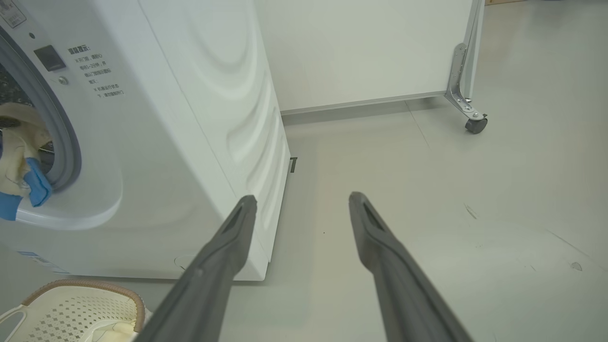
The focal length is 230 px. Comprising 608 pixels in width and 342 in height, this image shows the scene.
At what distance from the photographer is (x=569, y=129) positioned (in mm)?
650

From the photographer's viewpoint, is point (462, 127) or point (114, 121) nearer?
point (114, 121)

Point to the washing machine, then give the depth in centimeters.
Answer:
(190, 119), 26.8 centimeters

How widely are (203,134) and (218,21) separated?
0.181m

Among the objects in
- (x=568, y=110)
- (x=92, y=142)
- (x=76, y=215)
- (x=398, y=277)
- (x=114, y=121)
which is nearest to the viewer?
(x=398, y=277)

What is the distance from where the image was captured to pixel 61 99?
0.789 ft

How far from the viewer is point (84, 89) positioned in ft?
0.682

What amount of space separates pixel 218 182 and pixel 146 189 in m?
0.089

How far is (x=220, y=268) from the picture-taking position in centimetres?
7.1

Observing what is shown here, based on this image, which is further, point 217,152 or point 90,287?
point 90,287

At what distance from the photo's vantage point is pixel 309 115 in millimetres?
955

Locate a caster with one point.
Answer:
[475, 124]

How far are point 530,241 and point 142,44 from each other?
694 mm

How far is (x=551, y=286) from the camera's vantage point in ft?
1.271

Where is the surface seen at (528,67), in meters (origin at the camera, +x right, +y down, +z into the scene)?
(0.935, -0.429, 0.946)

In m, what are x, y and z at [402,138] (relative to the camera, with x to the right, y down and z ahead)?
(0.311, -0.098, 0.754)

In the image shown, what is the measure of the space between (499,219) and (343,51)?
1.993 ft

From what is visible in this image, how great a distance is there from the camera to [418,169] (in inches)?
25.45

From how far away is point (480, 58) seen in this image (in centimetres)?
108.2
